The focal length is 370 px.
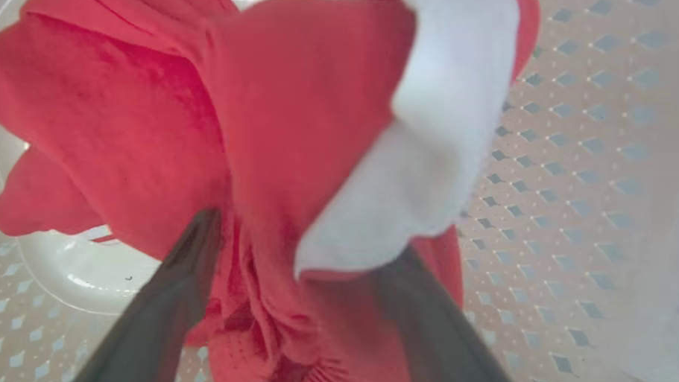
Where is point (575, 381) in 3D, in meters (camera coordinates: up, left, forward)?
(-0.082, -0.100, 0.164)

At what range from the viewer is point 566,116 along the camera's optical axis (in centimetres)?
17.8

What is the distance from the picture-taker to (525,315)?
0.193 meters

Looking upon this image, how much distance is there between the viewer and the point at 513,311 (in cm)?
19.9

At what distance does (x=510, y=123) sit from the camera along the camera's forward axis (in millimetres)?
207

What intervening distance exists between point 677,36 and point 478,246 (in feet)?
0.446

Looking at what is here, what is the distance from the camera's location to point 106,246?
0.613ft

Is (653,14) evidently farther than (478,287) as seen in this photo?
No

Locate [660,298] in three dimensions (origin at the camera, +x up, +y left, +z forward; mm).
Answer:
(-41, -120, 146)

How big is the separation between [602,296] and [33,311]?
0.853 ft

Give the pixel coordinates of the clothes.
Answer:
(123, 109)

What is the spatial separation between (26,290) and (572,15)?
276 mm

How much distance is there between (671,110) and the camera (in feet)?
0.456

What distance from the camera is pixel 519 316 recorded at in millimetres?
196

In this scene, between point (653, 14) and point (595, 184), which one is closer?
point (653, 14)

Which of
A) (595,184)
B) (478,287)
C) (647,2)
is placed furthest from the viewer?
(478,287)

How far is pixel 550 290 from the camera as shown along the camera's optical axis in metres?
0.185
